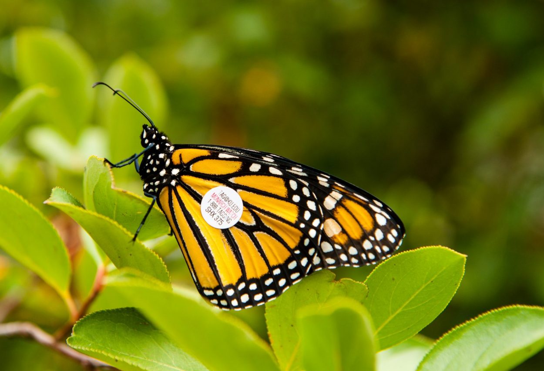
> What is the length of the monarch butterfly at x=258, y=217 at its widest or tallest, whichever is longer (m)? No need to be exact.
About 0.07 m, I think.
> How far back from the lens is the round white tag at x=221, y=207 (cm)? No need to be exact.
Approximately 16 cm.
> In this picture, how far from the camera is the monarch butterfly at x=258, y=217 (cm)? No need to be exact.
The monarch butterfly at x=258, y=217 sits about 18 cm away.
